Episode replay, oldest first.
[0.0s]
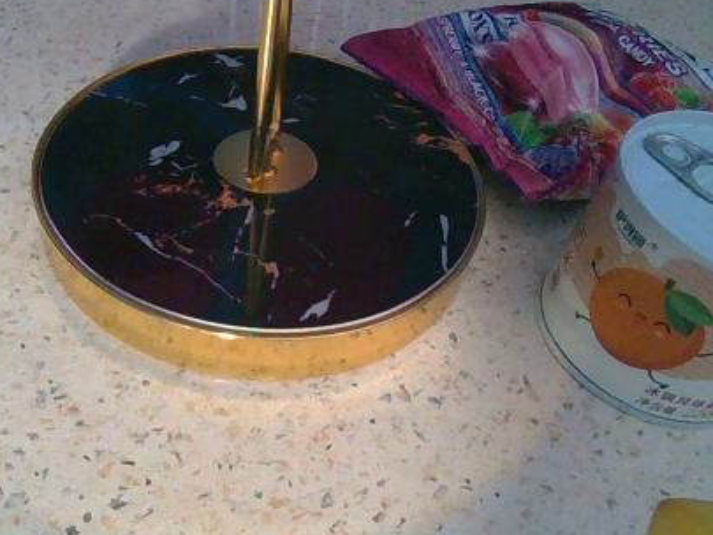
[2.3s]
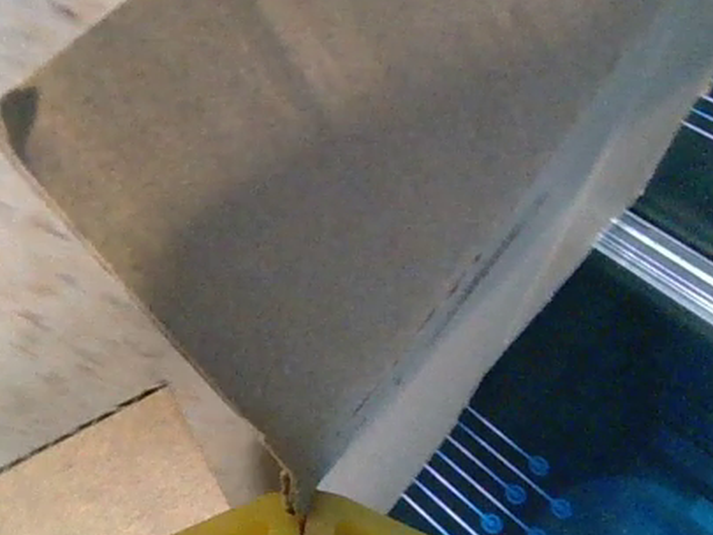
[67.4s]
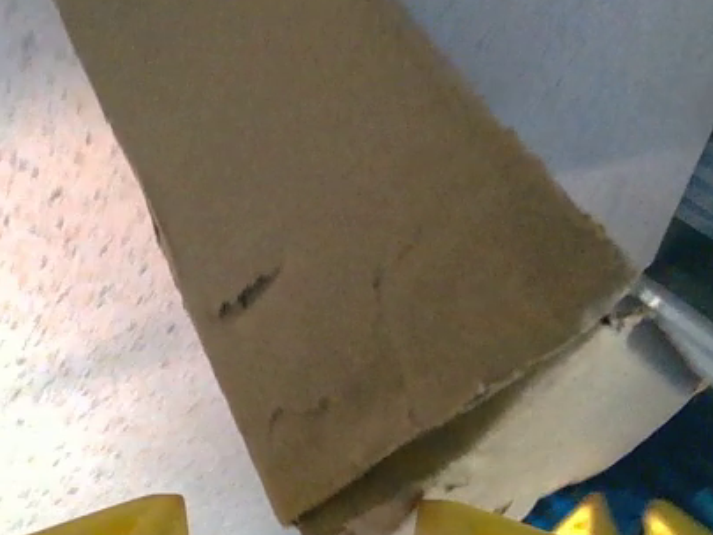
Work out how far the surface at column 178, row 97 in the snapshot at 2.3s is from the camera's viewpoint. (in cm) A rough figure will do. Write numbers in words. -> ten centimetres
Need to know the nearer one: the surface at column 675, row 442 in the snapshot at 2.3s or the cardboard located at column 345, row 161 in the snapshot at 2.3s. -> the cardboard located at column 345, row 161 in the snapshot at 2.3s
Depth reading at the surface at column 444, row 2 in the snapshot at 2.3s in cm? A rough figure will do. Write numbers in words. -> fourteen centimetres
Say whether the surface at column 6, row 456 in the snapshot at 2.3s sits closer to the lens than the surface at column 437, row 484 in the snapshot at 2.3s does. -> yep
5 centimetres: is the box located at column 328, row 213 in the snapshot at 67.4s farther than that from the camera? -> yep
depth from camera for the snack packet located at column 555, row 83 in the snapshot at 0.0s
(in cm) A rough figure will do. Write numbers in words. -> twenty-nine centimetres
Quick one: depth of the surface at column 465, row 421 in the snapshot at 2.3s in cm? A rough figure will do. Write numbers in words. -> seventy-one centimetres
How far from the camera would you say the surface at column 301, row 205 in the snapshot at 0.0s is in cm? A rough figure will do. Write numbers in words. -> twenty-two centimetres
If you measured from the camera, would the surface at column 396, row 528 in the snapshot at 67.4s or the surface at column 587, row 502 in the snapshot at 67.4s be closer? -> the surface at column 396, row 528 in the snapshot at 67.4s
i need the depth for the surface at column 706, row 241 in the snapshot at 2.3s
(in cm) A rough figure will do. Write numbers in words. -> seventy-one centimetres
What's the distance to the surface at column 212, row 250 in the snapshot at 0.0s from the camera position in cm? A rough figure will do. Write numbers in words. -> twenty centimetres
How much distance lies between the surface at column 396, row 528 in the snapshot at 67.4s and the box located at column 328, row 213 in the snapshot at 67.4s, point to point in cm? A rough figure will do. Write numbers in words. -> four centimetres
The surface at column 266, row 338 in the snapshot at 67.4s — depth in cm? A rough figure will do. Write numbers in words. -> nine centimetres
